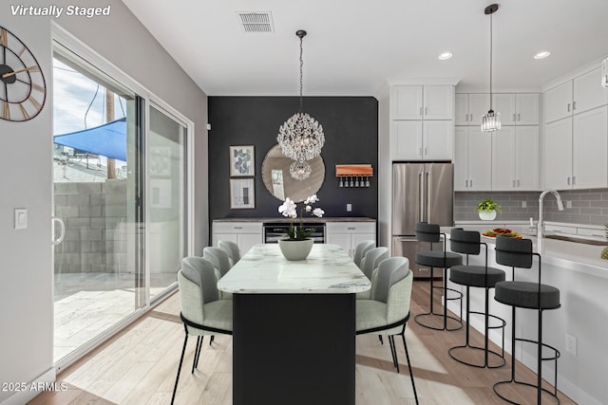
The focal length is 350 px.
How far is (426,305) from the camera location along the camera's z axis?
13.2 ft

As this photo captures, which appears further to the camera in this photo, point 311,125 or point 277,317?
point 311,125

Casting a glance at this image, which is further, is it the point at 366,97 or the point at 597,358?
the point at 366,97

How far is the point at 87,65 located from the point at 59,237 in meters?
1.36

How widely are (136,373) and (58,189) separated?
1.40 metres

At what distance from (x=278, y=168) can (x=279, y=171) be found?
5 cm

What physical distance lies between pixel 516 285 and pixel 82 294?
312 centimetres

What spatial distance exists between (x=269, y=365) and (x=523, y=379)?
179 centimetres

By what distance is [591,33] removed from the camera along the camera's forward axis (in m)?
3.75

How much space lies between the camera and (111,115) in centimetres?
313

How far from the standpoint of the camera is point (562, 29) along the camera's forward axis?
12.0 feet

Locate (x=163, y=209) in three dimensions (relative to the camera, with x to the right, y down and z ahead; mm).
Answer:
(-1683, 80, 4223)

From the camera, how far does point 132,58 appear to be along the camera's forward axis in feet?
10.8

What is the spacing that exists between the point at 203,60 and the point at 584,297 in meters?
4.43

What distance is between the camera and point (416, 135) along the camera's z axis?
17.2ft

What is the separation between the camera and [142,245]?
3623mm

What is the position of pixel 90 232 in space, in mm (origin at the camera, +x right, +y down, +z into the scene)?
(-1694, 241, 2793)

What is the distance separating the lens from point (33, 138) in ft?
6.97

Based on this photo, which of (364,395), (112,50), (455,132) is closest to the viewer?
(364,395)

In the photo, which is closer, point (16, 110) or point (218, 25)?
point (16, 110)

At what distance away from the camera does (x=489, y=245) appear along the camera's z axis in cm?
315

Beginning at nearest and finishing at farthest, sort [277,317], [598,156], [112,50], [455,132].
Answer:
[277,317]
[112,50]
[598,156]
[455,132]

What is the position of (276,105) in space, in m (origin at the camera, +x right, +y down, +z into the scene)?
(-0.46, -1.63, 5.93)
